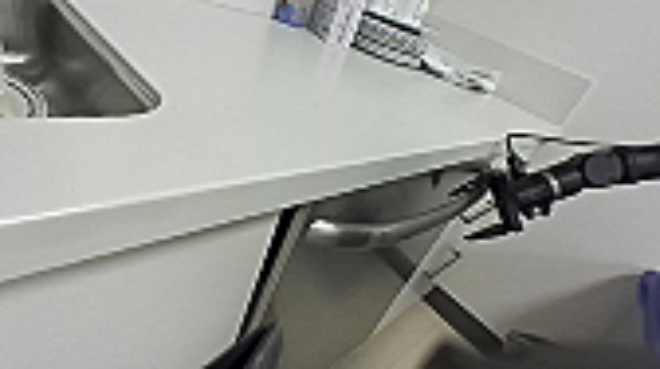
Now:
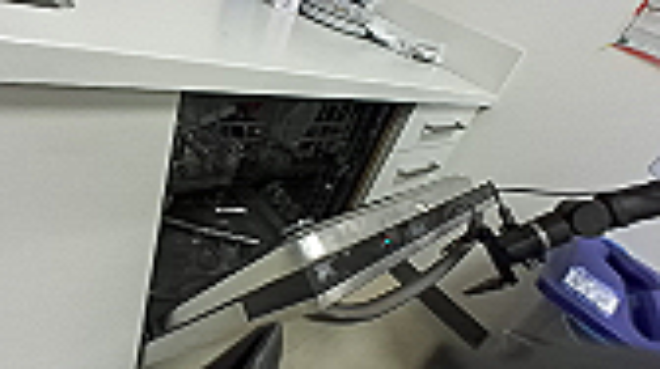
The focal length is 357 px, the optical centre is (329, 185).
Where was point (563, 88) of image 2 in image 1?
[639, 121]
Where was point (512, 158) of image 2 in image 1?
hidden
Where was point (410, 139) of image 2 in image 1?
hidden
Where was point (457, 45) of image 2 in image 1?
[515, 72]
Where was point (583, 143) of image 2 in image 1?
hidden
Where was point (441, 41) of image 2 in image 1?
[497, 68]
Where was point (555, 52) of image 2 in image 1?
[630, 83]
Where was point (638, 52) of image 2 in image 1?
out of view
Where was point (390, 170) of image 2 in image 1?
hidden
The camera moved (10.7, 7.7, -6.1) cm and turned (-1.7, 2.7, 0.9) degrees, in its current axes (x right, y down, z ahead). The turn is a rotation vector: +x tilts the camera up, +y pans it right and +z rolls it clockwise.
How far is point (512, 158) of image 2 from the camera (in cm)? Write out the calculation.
In image 1: hidden, so can't triangulate
Estimated depth: about 124.9 cm
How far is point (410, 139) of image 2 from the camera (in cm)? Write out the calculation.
In image 1: hidden, so can't triangulate
Estimated depth: about 99.8 cm
